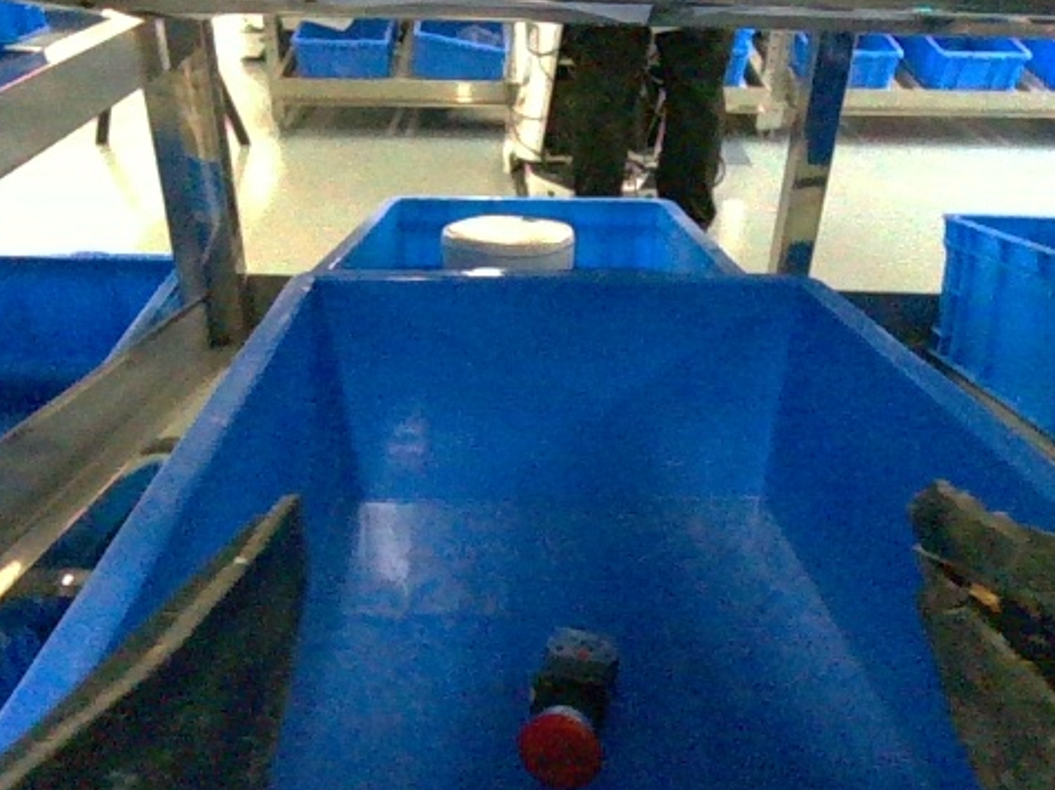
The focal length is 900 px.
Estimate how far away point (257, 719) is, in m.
0.09
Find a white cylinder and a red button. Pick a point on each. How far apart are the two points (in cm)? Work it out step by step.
White cylinder: pixel (495, 241), depth ~ 92.3 cm
Red button: pixel (559, 746), depth ~ 40.6 cm
Gap across the image ~ 29.2 cm
Depth gap = 92.3 - 40.6 = 51.7 cm
Distance = sqrt(gap across the image**2 + depth gap**2) = sqrt(29.2**2 + 51.7**2) = 59.4 cm
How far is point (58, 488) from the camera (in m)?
0.69
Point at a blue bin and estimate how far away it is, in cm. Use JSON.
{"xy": [1040, 330], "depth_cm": 83.7}
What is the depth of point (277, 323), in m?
0.51
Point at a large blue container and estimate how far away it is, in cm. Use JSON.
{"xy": [624, 234], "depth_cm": 105.8}
